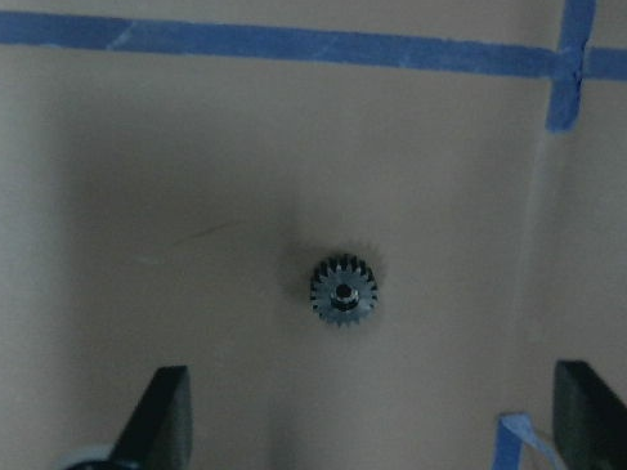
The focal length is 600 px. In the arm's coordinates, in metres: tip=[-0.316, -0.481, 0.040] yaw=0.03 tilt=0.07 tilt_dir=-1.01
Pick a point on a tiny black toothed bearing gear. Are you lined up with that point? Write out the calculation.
Tiny black toothed bearing gear: at (341, 286)
Where the gripper would land: (355, 315)
Error right in the image ≈ -0.005 m
Error up in the image ≈ 0.011 m
Image right, in the arm's axes = (cos(yaw), sin(yaw)) = (cos(0.03), sin(0.03)) = (1.000, 0.030)
Image up, in the arm's axes = (-sin(yaw), cos(yaw)) = (-0.030, 1.000)
Move = error right × image right + error up × image up = -0.005 × (1.000, 0.030) + 0.011 × (-0.030, 1.000) = (-0.005, 0.011) m
Target = tip + move = (-0.316, -0.481) + (-0.005, 0.011) = (-0.321, -0.470) m
Distance to move = √((-0.005)² + 0.011²) = 0.012 m
Lined up (within 0.02 m)? 0.012 < 0.02, so yes
